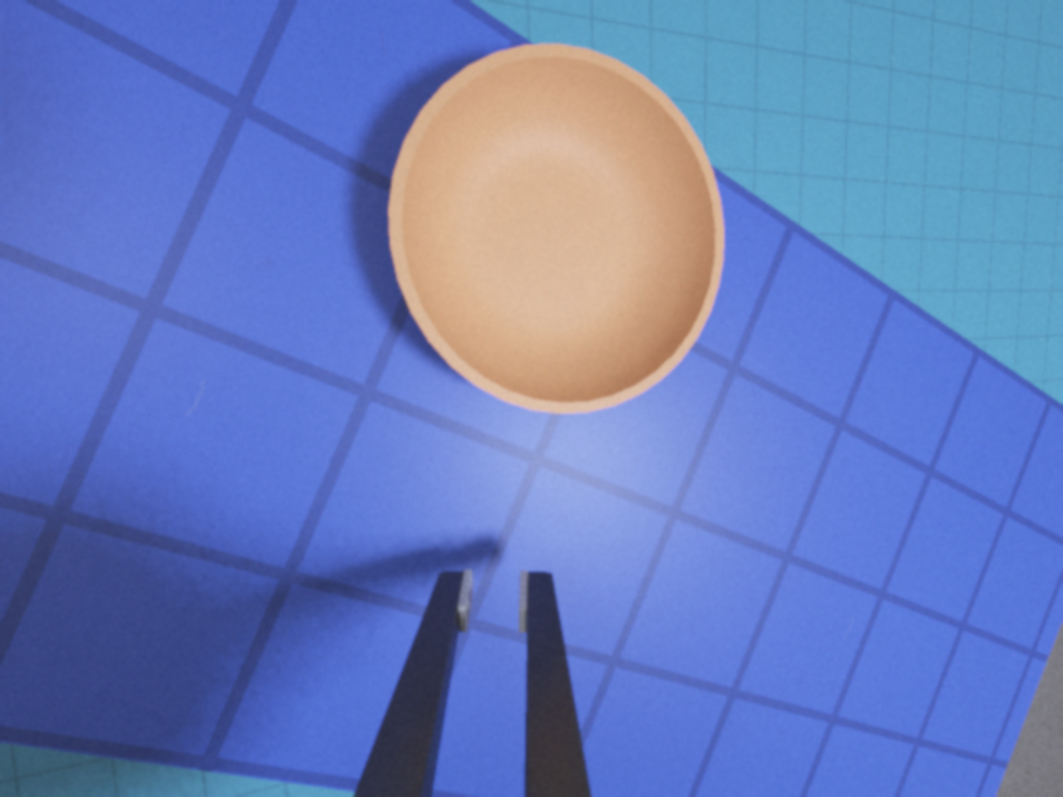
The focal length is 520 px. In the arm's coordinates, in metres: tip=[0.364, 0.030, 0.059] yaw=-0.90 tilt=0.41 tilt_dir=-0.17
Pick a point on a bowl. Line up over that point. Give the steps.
Bowl: at (557, 228)
Going straight down, the gripper lands at: (484, 559)
Gap right in the image ≈ 0.022 m
Gap up in the image ≈ 0.100 m
Image right, in the arm's axes = (cos(yaw), sin(yaw)) = (cos(-0.90), sin(-0.90)) = (0.622, -0.783)
Image up, in the arm's axes = (-sin(yaw), cos(yaw)) = (0.783, 0.622)
Move = gap right · image right + gap up · image up = 0.022 · (0.622, -0.783) + 0.100 · (0.783, 0.622) = (0.092, 0.045) m
Goal = tip + move = (0.364, 0.030) + (0.092, 0.045) = (0.456, 0.075) m
Length of the move = √(0.092² + 0.045²) = 0.102 m
Lined up before the move (within 0.02 m)? 0.102 ≥ 0.02, so no
